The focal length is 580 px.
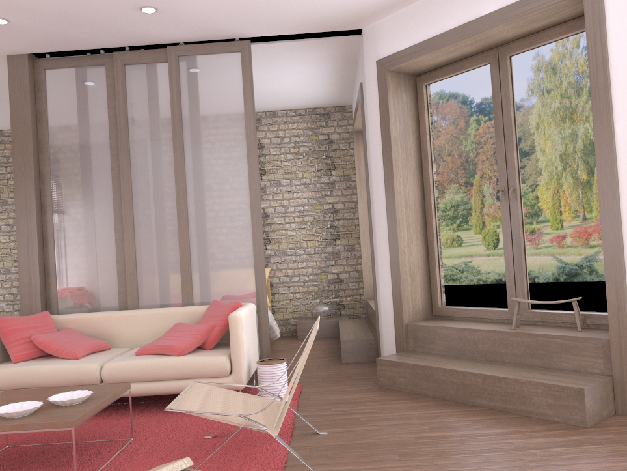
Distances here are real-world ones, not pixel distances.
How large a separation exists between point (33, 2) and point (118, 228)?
2.07 meters

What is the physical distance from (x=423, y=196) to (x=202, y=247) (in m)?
2.13

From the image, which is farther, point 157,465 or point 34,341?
point 34,341

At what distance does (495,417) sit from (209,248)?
9.70 ft

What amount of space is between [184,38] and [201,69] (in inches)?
12.4

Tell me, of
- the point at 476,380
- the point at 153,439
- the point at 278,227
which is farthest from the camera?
the point at 278,227

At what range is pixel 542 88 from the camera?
4.44 meters

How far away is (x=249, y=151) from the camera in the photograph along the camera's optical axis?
17.9 ft

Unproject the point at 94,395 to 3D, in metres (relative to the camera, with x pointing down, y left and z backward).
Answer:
(0.98, 1.33, -3.53)

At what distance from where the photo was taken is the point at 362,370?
5576mm

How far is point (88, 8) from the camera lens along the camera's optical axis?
15.3ft

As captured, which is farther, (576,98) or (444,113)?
(444,113)

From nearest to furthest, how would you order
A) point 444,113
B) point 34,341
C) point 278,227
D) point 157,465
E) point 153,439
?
point 157,465 → point 153,439 → point 34,341 → point 444,113 → point 278,227

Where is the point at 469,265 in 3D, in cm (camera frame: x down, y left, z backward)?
(26, -136, -503)

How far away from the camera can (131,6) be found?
467 centimetres

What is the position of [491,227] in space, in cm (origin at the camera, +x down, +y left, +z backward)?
(-7, -150, -484)

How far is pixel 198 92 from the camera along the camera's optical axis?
5.51m

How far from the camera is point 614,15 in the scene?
3653 mm

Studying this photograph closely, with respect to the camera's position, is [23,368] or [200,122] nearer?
[23,368]

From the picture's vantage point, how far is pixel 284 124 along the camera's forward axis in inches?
328

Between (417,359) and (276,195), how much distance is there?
4.17m

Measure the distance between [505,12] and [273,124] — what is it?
4.55 meters

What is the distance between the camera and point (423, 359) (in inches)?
184
